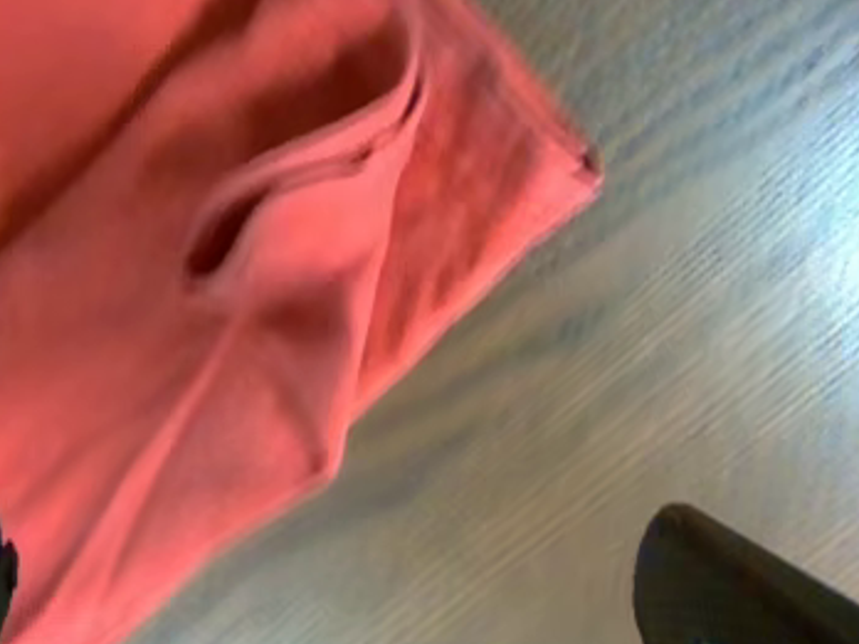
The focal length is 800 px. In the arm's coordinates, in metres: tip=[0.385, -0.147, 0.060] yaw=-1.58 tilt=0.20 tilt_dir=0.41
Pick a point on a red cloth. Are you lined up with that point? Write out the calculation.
Red cloth: at (58, 151)
Going straight down, the gripper lands at: (348, 351)
Offset right in the picture ~ -0.057 m
Offset up in the picture ~ 0.037 m
Picture right, in the arm's axes = (cos(yaw), sin(yaw)) = (cos(-1.58), sin(-1.58)) = (-0.009, -1.000)
Picture up, in the arm's axes = (-sin(yaw), cos(yaw)) = (1.000, -0.009)
Move = offset right * picture right + offset up * picture up = -0.057 * (-0.009, -1.000) + 0.037 * (1.000, -0.009) = (0.038, 0.057) m
Target = tip + move = (0.385, -0.147) + (0.038, 0.057) = (0.423, -0.090) m
Distance to move = sqrt(0.038**2 + 0.057**2) = 0.069 m
Lined up (within 0.02 m)? 0.069 >= 0.02, so no
